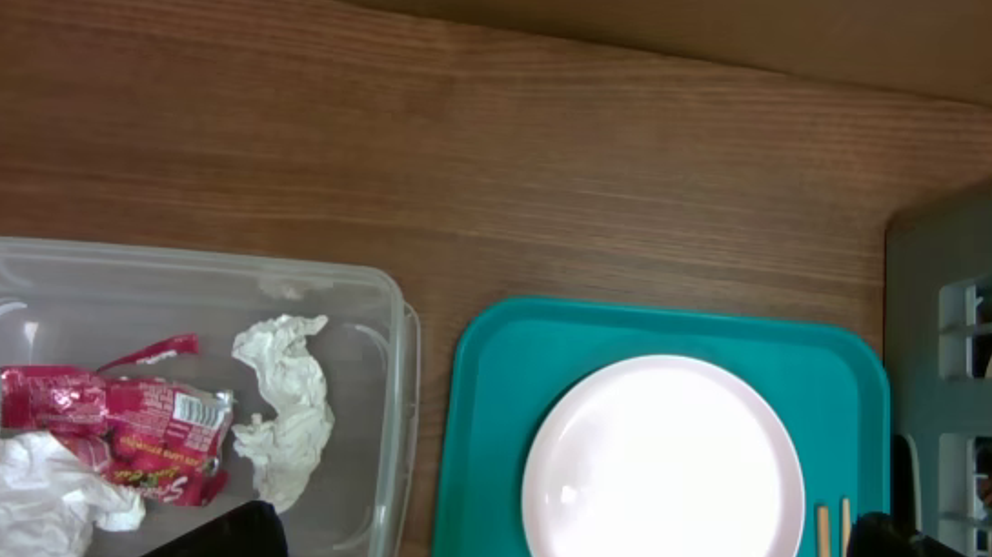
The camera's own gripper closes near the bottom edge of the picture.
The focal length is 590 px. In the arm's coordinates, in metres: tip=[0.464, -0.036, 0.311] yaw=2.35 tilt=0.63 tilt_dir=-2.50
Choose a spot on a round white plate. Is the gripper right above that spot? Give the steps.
Round white plate: pixel (661, 486)
Going straight down, the gripper lands at: (519, 451)
Offset right in the image ≈ 0.096 m
Offset up in the image ≈ -0.023 m
Image right, in the arm's axes = (cos(yaw), sin(yaw)) = (cos(2.35), sin(2.35)) = (-0.703, 0.711)
Image up, in the arm's axes = (-sin(yaw), cos(yaw)) = (-0.711, -0.703)
Move = offset right × image right + offset up × image up = 0.096 × (-0.703, 0.711) + (-0.023) × (-0.711, -0.703) = (-0.051, 0.084) m
New position = tip + move = (0.464, -0.036) + (-0.051, 0.084) = (0.413, 0.048) m
Distance to move = √((-0.051)² + 0.084²) = 0.098 m
Lined up (within 0.02 m)? 0.098 ≥ 0.02, so no
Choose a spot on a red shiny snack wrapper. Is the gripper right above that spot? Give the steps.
Red shiny snack wrapper: pixel (139, 425)
Going straight down, the gripper lands at: (519, 451)
Offset right in the image ≈ -0.238 m
Offset up in the image ≈ 0.015 m
Image right, in the arm's axes = (cos(yaw), sin(yaw)) = (cos(2.35), sin(2.35)) = (-0.703, 0.711)
Image up, in the arm's axes = (-sin(yaw), cos(yaw)) = (-0.711, -0.703)
Move = offset right × image right + offset up × image up = -0.238 × (-0.703, 0.711) + 0.015 × (-0.711, -0.703) = (0.157, -0.180) m
New position = tip + move = (0.464, -0.036) + (0.157, -0.180) = (0.621, -0.216) m
Distance to move = √(0.157² + (-0.180)²) = 0.239 m
Lined up (within 0.02 m)? 0.239 ≥ 0.02, so no
